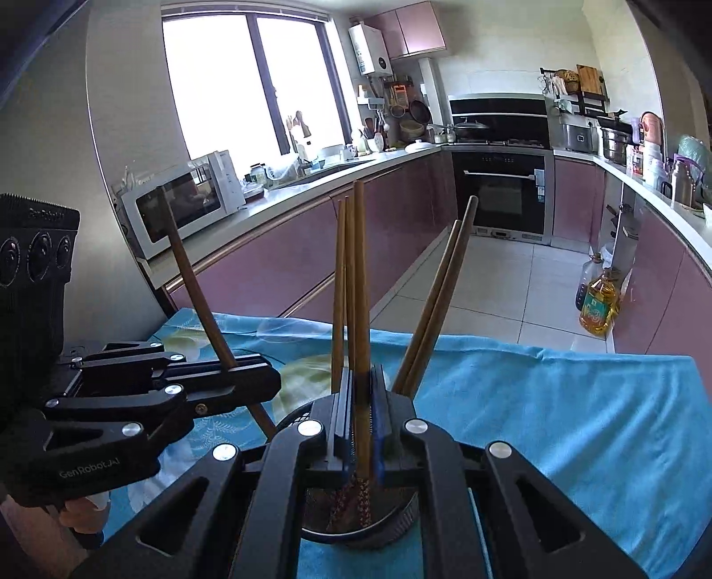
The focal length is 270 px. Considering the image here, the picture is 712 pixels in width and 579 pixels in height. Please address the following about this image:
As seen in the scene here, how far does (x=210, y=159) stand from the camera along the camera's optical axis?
731 mm

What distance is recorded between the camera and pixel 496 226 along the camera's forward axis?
79.99 inches

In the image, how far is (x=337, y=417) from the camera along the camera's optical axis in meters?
0.087

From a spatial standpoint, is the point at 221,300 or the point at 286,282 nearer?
the point at 221,300

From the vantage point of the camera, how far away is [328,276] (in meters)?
1.150

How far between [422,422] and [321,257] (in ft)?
3.442

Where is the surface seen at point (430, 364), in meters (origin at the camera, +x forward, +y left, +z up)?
(0.282, -0.079, -0.061)

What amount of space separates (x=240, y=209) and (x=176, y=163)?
0.485m

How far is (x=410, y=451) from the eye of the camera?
7.3cm

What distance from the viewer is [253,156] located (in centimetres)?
140.7

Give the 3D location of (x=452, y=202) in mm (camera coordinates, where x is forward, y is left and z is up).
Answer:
(2133, -820, 907)

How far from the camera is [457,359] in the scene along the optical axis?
0.276 metres

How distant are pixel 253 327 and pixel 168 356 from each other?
30.1 centimetres

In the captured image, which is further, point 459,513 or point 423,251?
point 423,251

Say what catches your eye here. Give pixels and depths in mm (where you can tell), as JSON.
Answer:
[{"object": "lighter brown chopstick", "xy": [359, 285], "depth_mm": 138}, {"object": "mesh holder", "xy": [401, 512]}]

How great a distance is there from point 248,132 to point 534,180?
2.023 metres

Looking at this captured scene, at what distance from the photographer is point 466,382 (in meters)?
0.251

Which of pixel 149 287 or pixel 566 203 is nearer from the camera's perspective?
pixel 149 287
